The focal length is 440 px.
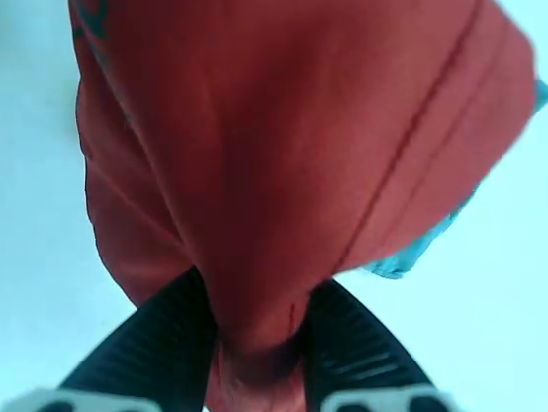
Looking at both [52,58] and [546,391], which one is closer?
[52,58]

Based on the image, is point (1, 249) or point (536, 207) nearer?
point (1, 249)

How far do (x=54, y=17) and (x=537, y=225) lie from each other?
0.32m

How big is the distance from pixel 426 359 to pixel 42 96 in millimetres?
287

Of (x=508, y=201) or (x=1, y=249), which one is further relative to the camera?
(x=508, y=201)

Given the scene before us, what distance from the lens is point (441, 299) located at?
30.2 cm

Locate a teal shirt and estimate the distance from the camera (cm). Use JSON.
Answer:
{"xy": [417, 252], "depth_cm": 27.9}

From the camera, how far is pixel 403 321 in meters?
0.30

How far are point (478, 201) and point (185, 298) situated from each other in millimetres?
242

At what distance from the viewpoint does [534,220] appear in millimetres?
306

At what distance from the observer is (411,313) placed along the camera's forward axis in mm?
300

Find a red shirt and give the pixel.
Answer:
[278,139]

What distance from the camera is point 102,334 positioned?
0.840 feet

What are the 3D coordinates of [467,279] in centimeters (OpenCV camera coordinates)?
(13.2, 5.0, 30.4)

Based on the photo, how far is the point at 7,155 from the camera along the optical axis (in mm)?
227

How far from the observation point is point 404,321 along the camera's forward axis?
0.30m

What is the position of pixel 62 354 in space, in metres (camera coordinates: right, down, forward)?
(-0.119, 0.083, 0.253)

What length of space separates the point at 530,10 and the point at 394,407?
28.9 centimetres

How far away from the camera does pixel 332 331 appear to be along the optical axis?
0.10 m
